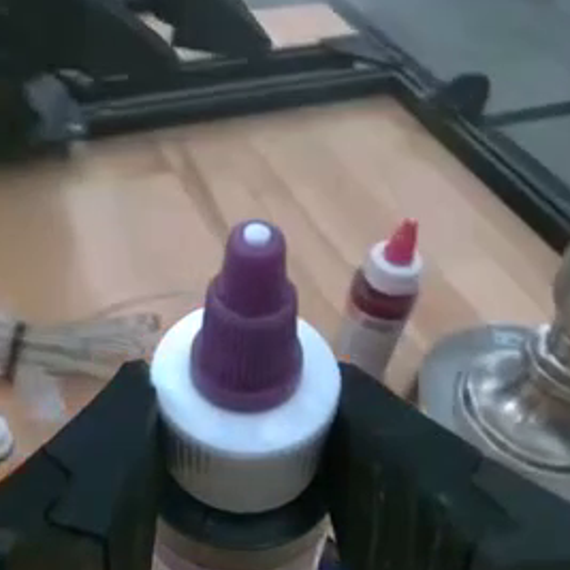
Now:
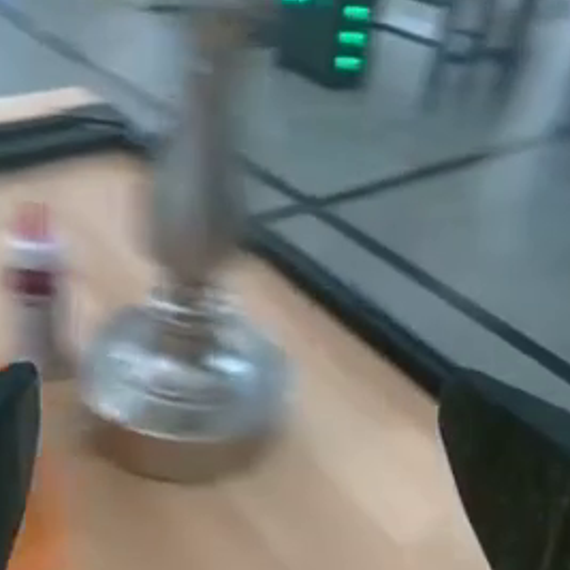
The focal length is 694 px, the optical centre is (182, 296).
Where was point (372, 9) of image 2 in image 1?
out of view
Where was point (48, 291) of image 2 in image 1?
[399, 315]
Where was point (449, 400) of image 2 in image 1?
on the gripper
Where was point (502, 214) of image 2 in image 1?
out of view
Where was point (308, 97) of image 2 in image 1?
out of view
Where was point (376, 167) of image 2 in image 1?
[562, 85]
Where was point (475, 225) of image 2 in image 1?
out of view
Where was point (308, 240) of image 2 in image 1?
hidden
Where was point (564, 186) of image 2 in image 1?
out of view
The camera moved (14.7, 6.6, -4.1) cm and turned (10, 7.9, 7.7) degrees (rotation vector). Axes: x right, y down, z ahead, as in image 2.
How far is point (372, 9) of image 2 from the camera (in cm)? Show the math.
Same point in image 1: out of view, so can't triangulate
Depth: about 339.9 cm
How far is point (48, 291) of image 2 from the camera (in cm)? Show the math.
Same point in image 1: (399, 315)
Lens distortion: small
Without the rotation = (399, 315) rotated by (-10, -7.9, -7.7) degrees = (309, 412)
Shift in x = 309 - 48 = 261 px
Pixels from centre = 309 - 182 = 127 px
Depth = (focal length * move right - pixels from centre * move ahead) / shift = (694 * 14.7 - 127 * (-4.1)) / 261 = (10201.8 - (-520.7)) / 261 = 10722.5 / 261 = 41.1 cm
